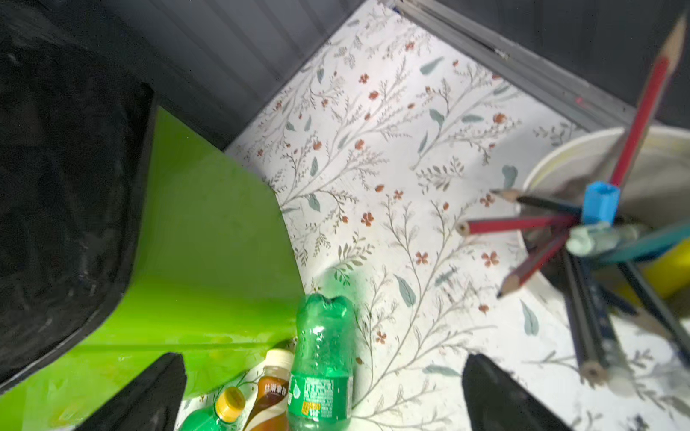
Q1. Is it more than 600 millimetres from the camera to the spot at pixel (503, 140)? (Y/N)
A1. N

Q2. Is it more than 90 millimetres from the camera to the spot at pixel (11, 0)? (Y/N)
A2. Y

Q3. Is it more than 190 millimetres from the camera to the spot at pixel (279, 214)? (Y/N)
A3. Y

